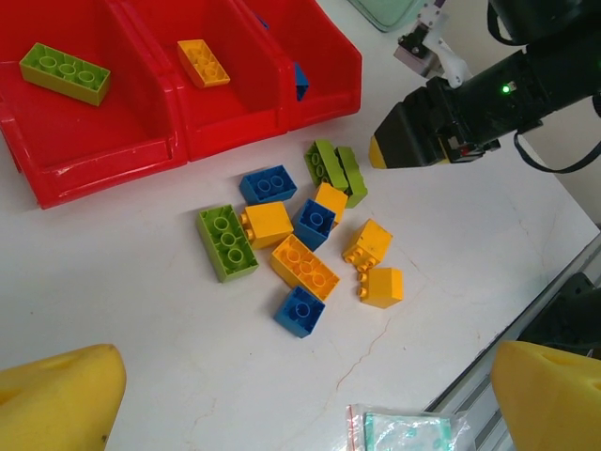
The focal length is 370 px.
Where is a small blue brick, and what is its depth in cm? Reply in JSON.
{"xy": [299, 314], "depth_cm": 31.6}
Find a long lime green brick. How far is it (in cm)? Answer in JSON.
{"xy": [47, 68], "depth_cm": 32.5}
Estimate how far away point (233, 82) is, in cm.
42.6
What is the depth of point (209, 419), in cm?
27.2
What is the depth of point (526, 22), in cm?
24.4
